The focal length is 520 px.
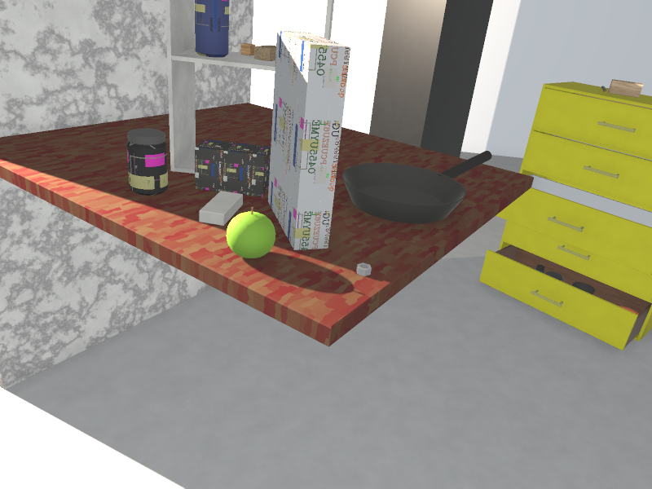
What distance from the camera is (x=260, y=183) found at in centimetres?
97.6

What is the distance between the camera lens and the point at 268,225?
740mm

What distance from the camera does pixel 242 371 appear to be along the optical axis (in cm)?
152.5

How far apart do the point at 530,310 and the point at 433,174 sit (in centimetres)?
113.7

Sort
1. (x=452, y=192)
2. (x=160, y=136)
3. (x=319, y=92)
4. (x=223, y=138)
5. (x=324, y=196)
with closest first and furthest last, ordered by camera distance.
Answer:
(x=319, y=92) → (x=324, y=196) → (x=160, y=136) → (x=452, y=192) → (x=223, y=138)

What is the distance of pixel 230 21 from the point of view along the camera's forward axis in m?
1.58

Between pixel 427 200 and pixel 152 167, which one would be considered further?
pixel 427 200

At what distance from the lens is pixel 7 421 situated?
1274 millimetres

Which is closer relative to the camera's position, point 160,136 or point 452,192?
point 160,136

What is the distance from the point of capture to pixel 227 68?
1637mm

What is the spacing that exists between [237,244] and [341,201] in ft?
1.08

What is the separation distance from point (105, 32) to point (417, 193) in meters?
0.86

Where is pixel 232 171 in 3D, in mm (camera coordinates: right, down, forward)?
(-173, -135, 971)

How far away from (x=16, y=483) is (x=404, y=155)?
1.17m

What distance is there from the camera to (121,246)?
5.010 ft

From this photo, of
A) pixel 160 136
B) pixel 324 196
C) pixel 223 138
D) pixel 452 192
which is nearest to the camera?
pixel 324 196

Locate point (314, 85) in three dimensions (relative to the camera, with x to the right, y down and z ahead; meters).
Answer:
(-0.015, -0.212, 0.696)

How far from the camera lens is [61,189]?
92.5 centimetres

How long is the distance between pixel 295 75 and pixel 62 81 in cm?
76.4

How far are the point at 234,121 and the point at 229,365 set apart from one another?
71.4cm

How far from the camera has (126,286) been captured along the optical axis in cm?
159.1

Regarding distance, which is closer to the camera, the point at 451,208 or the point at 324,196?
the point at 324,196

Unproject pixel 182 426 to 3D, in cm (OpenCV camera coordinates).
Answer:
(-36.2, 45.8, 131.5)
